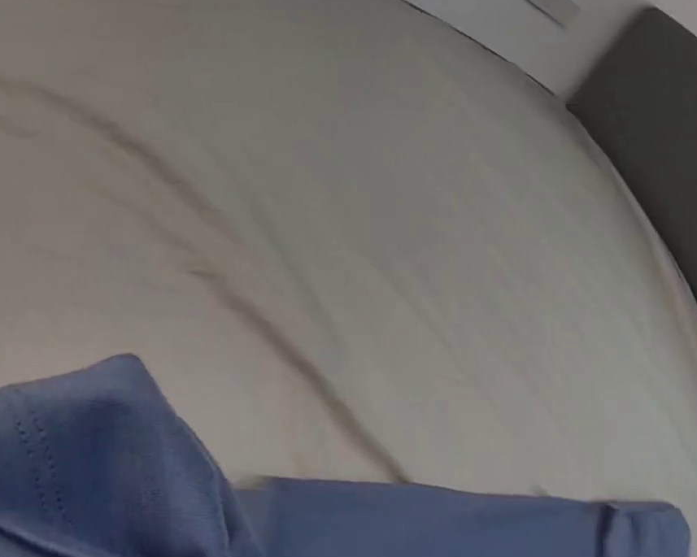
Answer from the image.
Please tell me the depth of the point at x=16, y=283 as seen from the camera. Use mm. 216 millimeters from the camera.
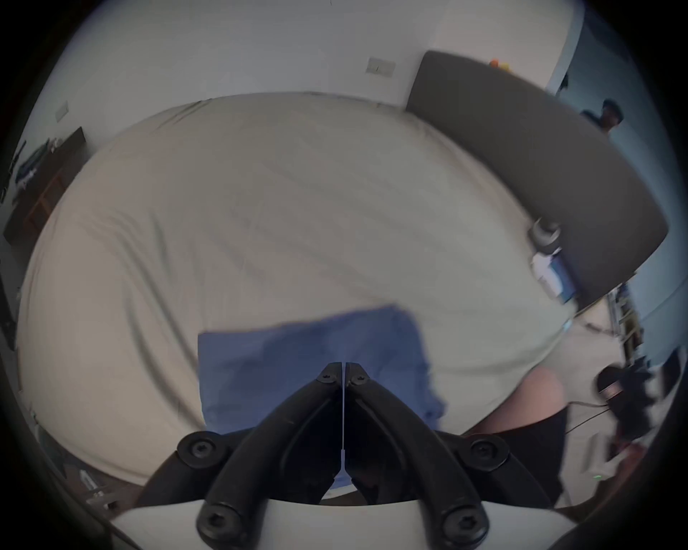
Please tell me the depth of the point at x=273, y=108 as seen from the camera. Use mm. 861 millimeters from the camera.
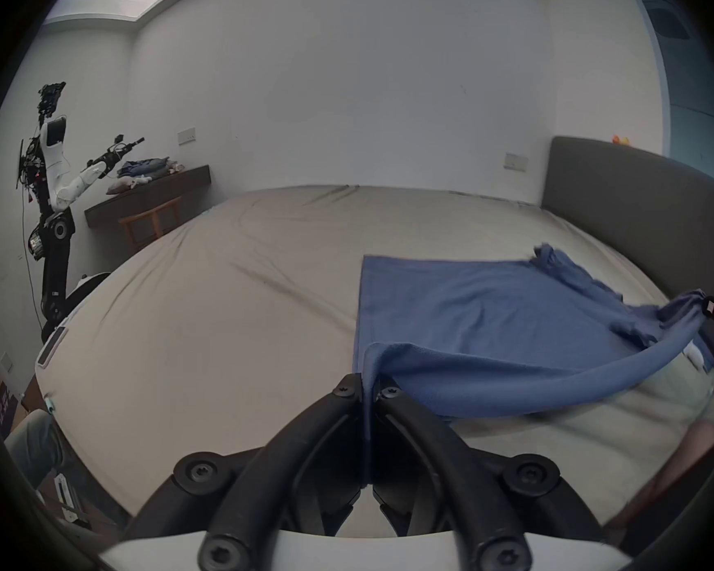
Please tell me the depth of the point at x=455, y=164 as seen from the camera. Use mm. 1148 millimeters from the camera.
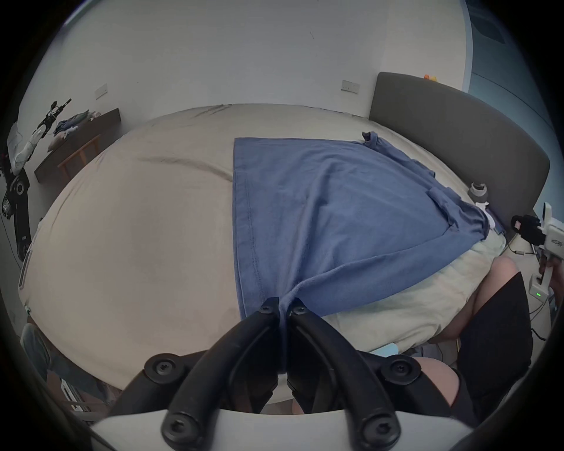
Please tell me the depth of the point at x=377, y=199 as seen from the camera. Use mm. 251 millimeters from the camera.
